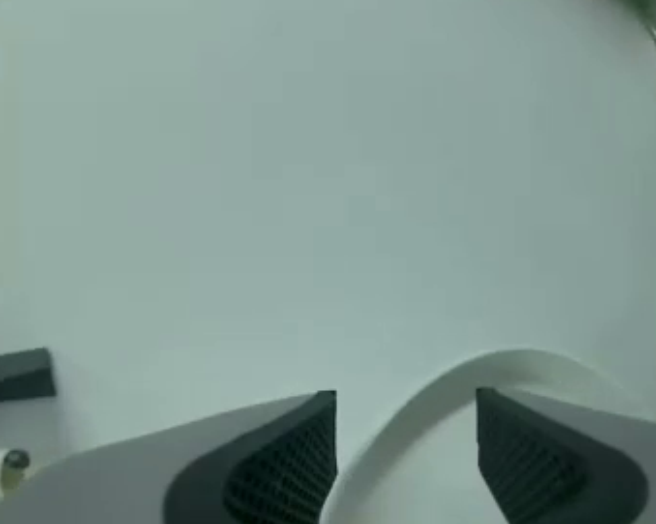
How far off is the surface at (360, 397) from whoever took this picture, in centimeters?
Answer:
Around 23.4 centimeters.
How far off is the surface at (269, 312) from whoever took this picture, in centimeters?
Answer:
Around 24.1 centimeters.
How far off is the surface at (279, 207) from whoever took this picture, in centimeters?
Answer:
Around 25.8 centimeters.
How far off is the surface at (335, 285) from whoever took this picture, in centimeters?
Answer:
Around 24.9 centimeters.
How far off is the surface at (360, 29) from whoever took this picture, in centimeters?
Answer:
Around 30.8 centimeters.
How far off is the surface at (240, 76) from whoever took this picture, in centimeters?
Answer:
Around 28.2 centimeters.
